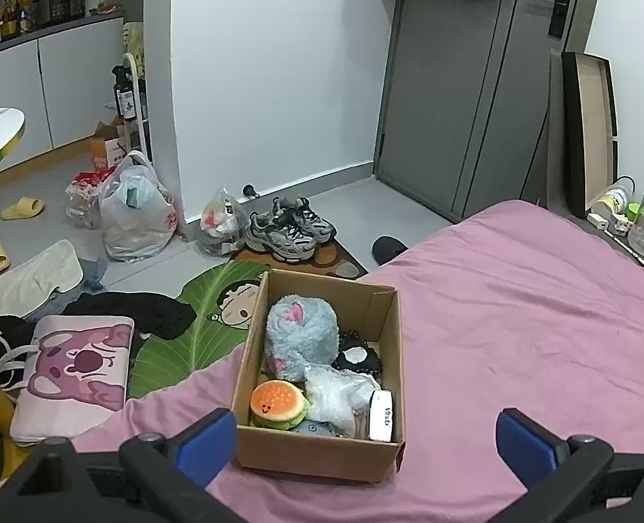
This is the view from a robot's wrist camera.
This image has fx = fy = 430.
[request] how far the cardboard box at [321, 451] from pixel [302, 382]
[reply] about 10.8 centimeters
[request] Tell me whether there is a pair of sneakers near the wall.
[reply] Yes, a pair of sneakers sits on a mat near the wall.
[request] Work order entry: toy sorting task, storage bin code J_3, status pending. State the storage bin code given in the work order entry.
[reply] The storage bin code is J_3.
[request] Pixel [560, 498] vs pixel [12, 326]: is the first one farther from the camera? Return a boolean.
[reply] false
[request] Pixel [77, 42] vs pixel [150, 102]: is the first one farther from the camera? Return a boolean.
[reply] true
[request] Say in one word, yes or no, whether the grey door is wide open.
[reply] No
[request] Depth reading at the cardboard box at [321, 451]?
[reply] about 34.4 centimeters
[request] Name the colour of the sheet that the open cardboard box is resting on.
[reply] Pink
